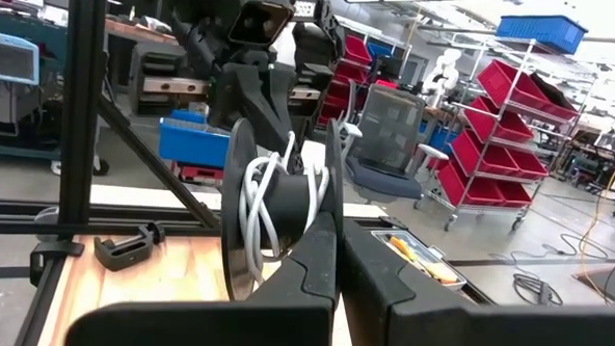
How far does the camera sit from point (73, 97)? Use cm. Close to 46.0cm.
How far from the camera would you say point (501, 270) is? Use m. 2.686m.
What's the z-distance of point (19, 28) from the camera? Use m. Roughly 1.733m from the viewpoint.
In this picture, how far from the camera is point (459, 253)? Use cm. 277.2cm, roughly.
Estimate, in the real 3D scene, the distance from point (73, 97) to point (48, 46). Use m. Roughly 1.838m.
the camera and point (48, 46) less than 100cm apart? no
